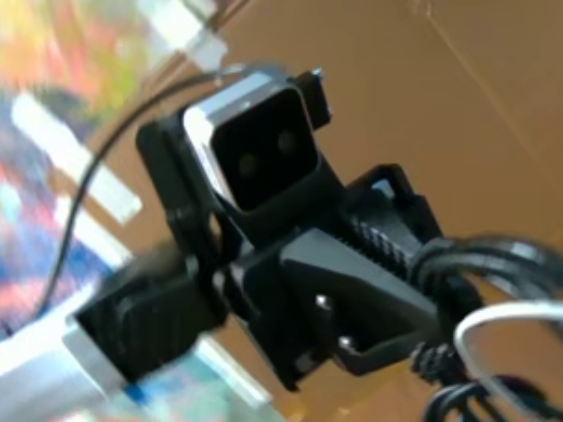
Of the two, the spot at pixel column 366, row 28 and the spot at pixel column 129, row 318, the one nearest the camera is the spot at pixel column 129, row 318.
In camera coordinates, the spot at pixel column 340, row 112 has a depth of 91.6 cm.
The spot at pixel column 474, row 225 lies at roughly 93.7 cm from the camera.
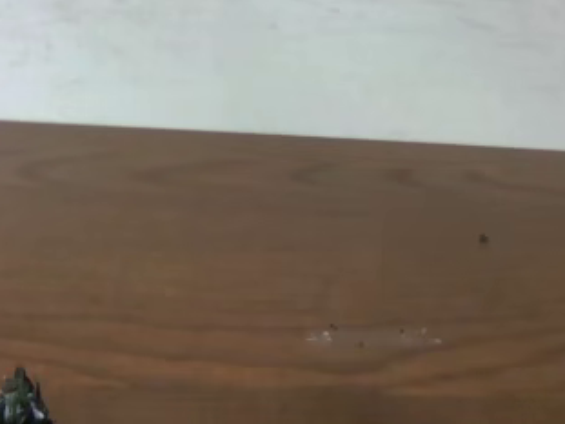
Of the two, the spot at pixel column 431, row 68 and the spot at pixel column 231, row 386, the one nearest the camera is the spot at pixel column 231, row 386.
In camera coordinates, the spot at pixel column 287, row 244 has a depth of 44.4 cm.
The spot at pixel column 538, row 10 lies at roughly 54.4 cm from the camera.
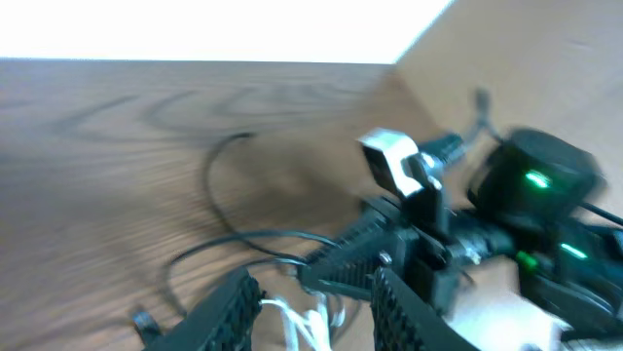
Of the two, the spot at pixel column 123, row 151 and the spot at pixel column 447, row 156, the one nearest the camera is the spot at pixel column 447, row 156.
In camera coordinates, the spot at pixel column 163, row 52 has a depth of 45.6 cm.
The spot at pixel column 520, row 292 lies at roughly 25.9 cm from the camera.
